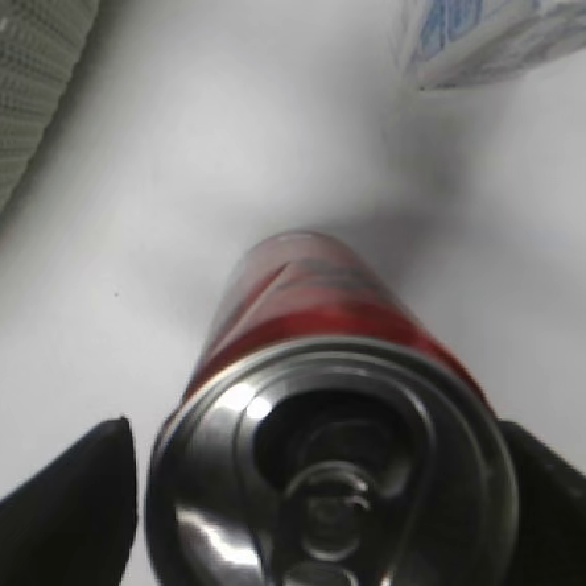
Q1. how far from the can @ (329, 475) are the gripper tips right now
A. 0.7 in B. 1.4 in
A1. B. 1.4 in

